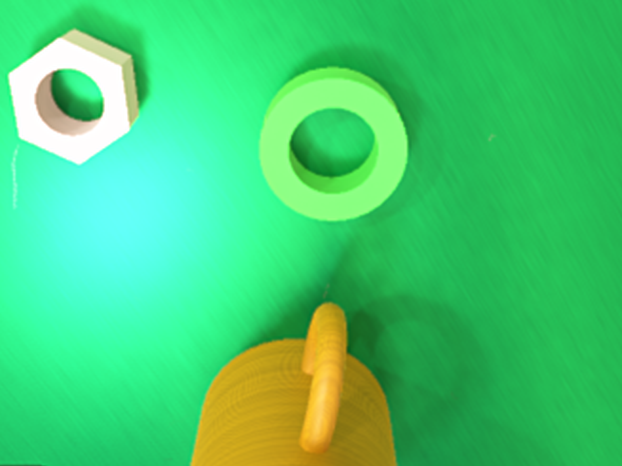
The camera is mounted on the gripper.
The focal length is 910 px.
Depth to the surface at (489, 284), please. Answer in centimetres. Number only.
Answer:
36.0
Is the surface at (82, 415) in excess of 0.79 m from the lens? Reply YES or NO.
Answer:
NO
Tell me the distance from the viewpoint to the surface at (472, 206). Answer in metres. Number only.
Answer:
0.348
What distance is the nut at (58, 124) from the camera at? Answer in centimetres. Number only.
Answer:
32.3
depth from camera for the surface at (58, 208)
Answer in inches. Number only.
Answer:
13.7
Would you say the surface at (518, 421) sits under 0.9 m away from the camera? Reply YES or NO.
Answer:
YES
